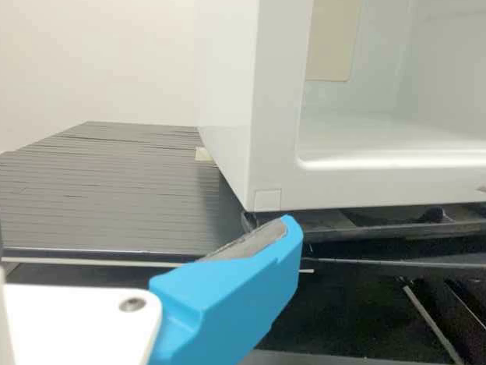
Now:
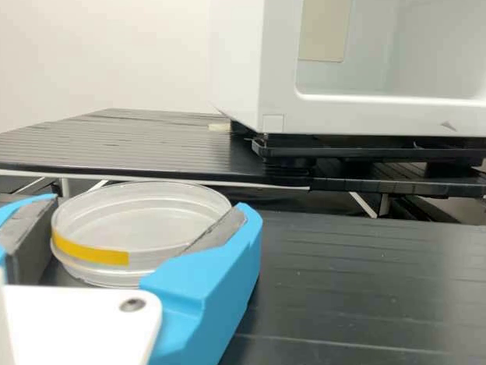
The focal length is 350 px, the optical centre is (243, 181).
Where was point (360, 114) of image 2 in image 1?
[375, 185]
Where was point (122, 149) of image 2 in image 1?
[85, 206]
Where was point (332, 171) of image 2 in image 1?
[340, 246]
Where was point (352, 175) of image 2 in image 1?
[363, 254]
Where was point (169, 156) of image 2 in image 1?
[141, 218]
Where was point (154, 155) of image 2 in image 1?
[123, 218]
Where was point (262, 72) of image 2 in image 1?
[255, 138]
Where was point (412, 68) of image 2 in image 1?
[426, 105]
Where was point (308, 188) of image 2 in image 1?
[312, 271]
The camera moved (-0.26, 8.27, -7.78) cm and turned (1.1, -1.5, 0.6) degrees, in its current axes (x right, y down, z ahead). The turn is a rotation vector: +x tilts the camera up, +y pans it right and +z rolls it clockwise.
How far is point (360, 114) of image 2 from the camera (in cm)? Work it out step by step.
Same point in image 1: (375, 185)
Lens distortion: small
With the camera's turn undone = (375, 185) rotated by (-1.1, 1.5, -0.6) degrees = (386, 190)
Shift in y = 190 − 114 = 76 px
Pixels from centre = 190 − 181 = 9 px
Depth = (focal length × move down − pixels from centre × move ahead) / shift = (350 × 8.27 − 9 × (-7.78)) / 76 = (2894.5 − (-70.02)) / 76 = 2964.52 / 76 = 39.0 cm
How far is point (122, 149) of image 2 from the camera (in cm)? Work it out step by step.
Same point in image 1: (85, 206)
Lens distortion: small
With the camera's turn undone = (85, 206) rotated by (-1.1, 1.5, -0.6) degrees = (96, 214)
Shift in y = 214 − 149 = 65 px
Pixels from centre = 214 − 181 = 33 px
Depth = (focal length × move down − pixels from centre × move ahead) / shift = (350 × 8.27 − 33 × (-7.78)) / 65 = (2894.5 − (-256.74)) / 65 = 3151.24 / 65 = 48.5 cm
